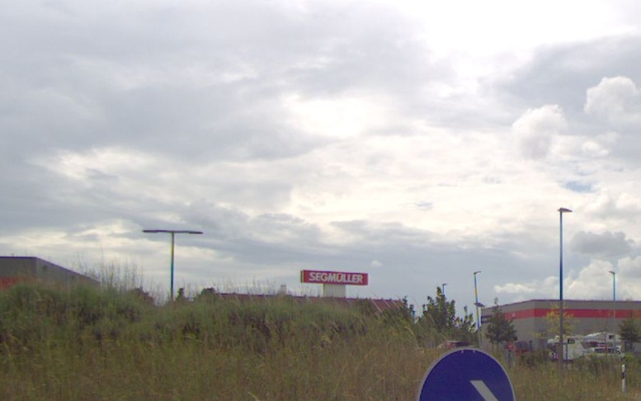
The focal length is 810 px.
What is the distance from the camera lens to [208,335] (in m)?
8.75

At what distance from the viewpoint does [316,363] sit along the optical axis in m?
8.17

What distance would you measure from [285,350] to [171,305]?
251 cm

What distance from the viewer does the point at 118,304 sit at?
31.0ft

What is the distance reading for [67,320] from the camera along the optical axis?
847 centimetres

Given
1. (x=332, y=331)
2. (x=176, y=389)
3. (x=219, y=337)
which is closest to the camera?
(x=176, y=389)

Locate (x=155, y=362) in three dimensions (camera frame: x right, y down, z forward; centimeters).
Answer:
(-155, 150, 798)

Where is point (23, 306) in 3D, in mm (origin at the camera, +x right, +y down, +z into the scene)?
(-2966, 1060, 8777)

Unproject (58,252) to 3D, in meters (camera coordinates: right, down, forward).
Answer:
(-2.81, 0.58, 9.45)

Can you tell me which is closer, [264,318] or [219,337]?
[219,337]

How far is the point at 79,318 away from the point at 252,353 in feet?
5.82

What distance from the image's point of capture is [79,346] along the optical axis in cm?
829

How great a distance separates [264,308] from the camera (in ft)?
33.9

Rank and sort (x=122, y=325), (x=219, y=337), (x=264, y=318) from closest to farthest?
1. (x=122, y=325)
2. (x=219, y=337)
3. (x=264, y=318)

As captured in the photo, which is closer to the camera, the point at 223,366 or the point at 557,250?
the point at 223,366

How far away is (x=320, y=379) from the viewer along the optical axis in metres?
8.12

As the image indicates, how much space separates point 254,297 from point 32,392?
3959 millimetres

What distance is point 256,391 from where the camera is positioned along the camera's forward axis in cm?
728

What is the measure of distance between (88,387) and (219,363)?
2.04 metres

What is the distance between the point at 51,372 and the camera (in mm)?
7291

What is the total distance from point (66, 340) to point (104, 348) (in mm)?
379

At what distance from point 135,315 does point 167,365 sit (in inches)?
109

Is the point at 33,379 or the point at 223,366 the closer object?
the point at 33,379
